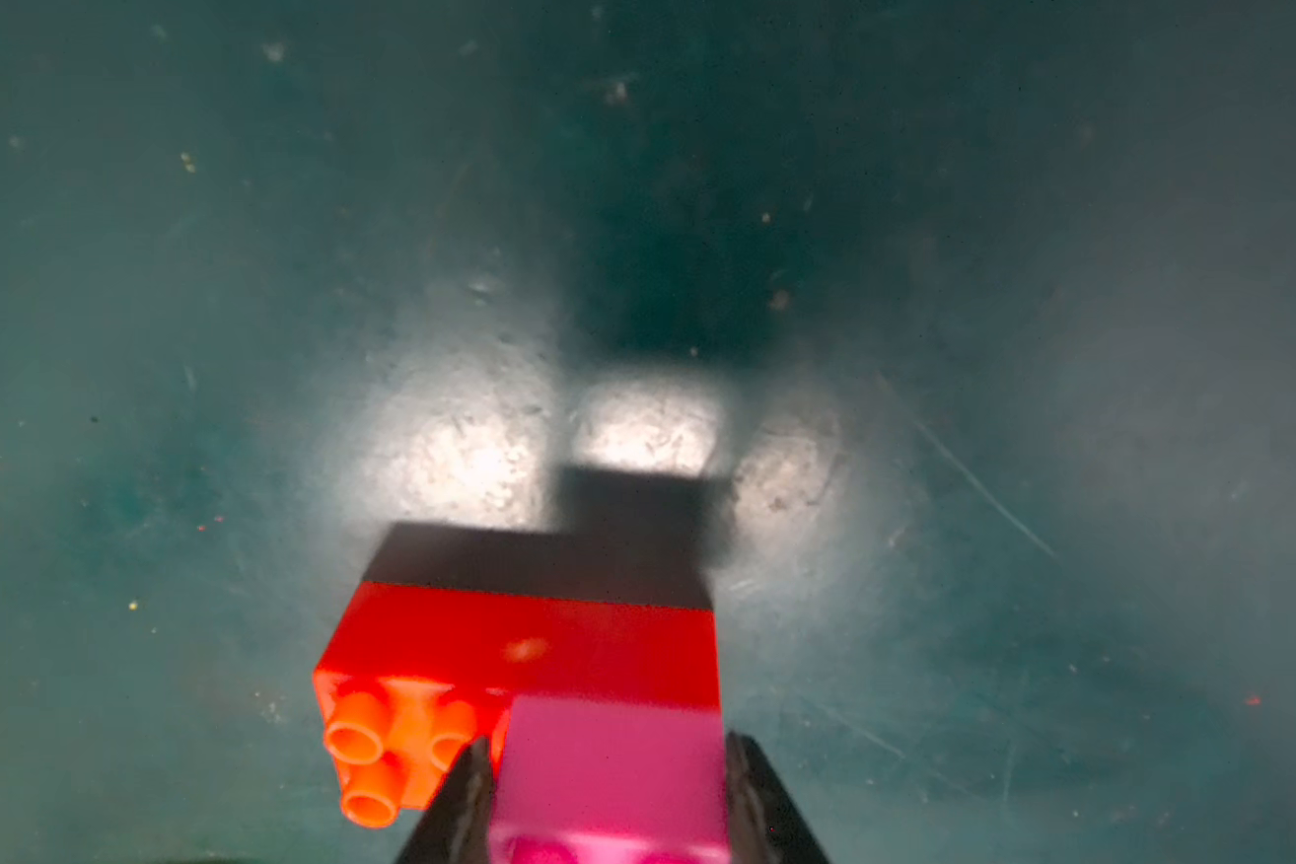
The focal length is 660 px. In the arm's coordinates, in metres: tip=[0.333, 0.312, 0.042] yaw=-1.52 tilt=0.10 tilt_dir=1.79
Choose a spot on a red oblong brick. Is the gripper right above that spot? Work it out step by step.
Red oblong brick: pixel (511, 642)
Going straight down, the gripper lands at: (587, 785)
Gap right in the picture ≈ -0.015 m
Gap up in the picture ≈ 0.006 m
Picture right, in the arm's axes = (cos(yaw), sin(yaw)) = (cos(-1.52), sin(-1.52)) = (0.051, -0.999)
Picture up, in the arm's axes = (-sin(yaw), cos(yaw)) = (0.999, 0.051)
Move = gap right × picture right + gap up × picture up = -0.015 × (0.051, -0.999) + 0.006 × (0.999, 0.051) = (0.005, 0.015) m
Target = tip + move = (0.333, 0.312) + (0.005, 0.015) = (0.338, 0.327) m
Distance to move = √(0.005² + 0.015²) = 0.016 m
Lined up (within 0.02 m)? 0.016 < 0.02, so yes
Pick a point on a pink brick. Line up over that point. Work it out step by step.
Pink brick: pixel (608, 808)
Going straight down, the gripper lands at: (587, 785)
Gap right in the picture ≈ 0.003 m
Gap up in the picture ≈ 0.007 m, ignoring height (the point only appears below the landing spot because of the viewpoint)
Picture right, in the arm's axes = (cos(yaw), sin(yaw)) = (cos(-1.52), sin(-1.52)) = (0.051, -0.999)
Picture up, in the arm's axes = (-sin(yaw), cos(yaw)) = (0.999, 0.051)
Move = gap right × picture right + gap up × picture up = 0.003 × (0.051, -0.999) + 0.007 × (0.999, 0.051) = (0.007, -0.003) m
Target = tip + move = (0.333, 0.312) + (0.007, -0.003) = (0.340, 0.309) m
Distance to move = √(0.007² + (-0.003)²) = 0.008 m
Lined up already (within 0.02 m)? 0.008 < 0.02, so yes
